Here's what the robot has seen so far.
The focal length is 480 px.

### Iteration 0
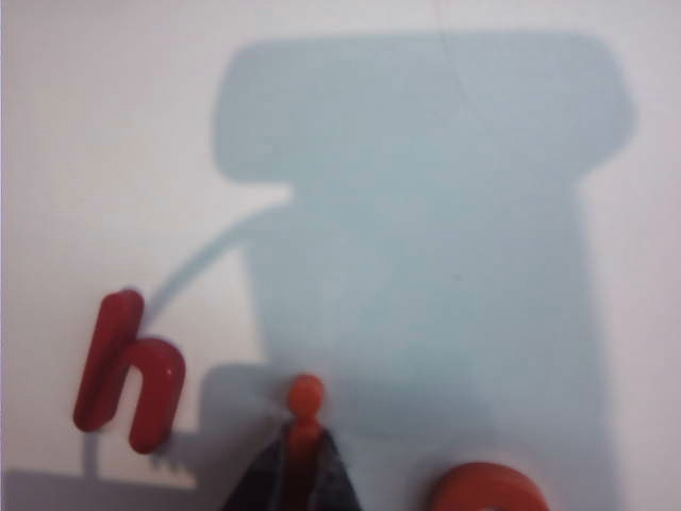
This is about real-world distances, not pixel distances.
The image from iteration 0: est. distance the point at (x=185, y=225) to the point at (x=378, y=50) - 52 mm

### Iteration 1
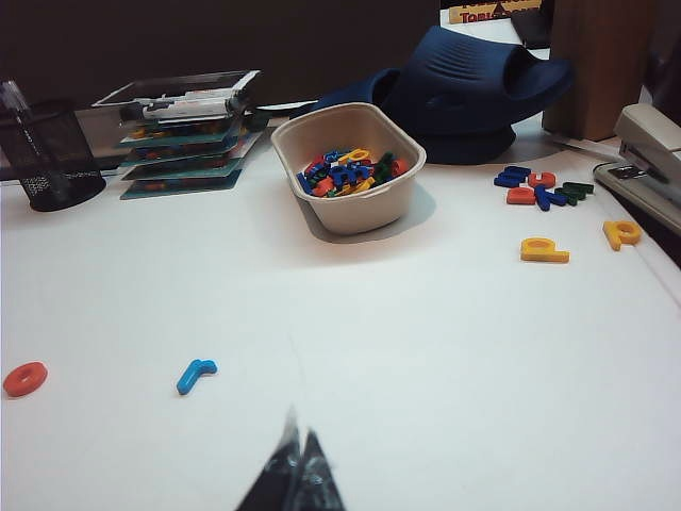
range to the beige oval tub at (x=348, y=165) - 479 mm
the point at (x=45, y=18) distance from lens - 640 mm
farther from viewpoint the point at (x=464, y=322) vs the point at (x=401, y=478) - the point at (x=464, y=322)
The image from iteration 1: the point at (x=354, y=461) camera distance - 240 mm
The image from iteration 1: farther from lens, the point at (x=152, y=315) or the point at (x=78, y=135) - the point at (x=78, y=135)
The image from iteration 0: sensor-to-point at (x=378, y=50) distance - 93 mm
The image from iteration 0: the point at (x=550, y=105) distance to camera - 89 mm
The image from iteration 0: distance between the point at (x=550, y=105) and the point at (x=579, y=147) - 9 mm
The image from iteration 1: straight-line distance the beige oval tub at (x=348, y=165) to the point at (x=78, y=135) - 309 mm
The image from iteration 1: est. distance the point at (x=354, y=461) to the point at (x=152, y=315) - 199 mm
